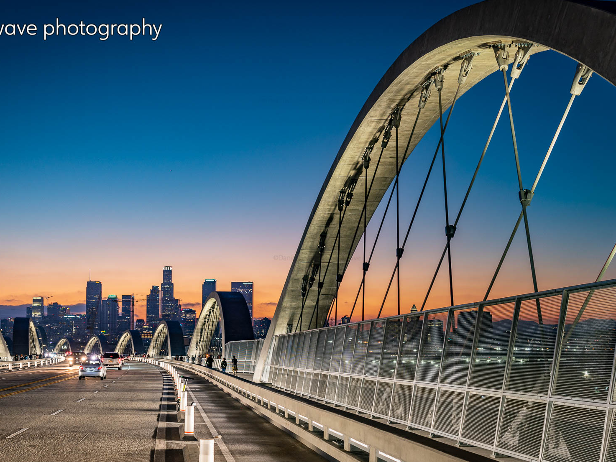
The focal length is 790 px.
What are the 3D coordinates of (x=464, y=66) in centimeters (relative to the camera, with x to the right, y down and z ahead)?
(423, -446, 2130)

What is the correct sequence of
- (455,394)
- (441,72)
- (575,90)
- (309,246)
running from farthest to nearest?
(309,246), (441,72), (575,90), (455,394)

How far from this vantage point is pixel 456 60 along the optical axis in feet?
70.6

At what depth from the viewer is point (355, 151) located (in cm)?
2962

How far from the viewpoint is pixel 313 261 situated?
37.2 m

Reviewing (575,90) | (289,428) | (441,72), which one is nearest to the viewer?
(575,90)

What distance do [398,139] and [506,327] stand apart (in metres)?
19.8

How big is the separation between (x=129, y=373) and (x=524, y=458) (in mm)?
58432

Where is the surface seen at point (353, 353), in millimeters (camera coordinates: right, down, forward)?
(984, 2653, 16987)

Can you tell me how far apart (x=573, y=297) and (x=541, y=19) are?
6235mm

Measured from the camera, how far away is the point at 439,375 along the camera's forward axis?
11000mm

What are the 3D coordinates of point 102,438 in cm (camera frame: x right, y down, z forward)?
(-419, 423, 1604)

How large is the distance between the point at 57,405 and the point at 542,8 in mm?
19878

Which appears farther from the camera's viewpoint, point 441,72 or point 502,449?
point 441,72

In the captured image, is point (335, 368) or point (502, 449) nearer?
point (502, 449)

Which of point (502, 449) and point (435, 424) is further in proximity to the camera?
point (435, 424)

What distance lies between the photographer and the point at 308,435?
15.4 m

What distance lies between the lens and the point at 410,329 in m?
13.1

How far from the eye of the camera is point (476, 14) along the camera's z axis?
649 inches

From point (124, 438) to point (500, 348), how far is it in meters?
9.56

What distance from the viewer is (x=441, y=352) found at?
1119 cm

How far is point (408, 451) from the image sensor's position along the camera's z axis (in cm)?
924

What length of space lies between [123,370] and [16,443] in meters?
62.5
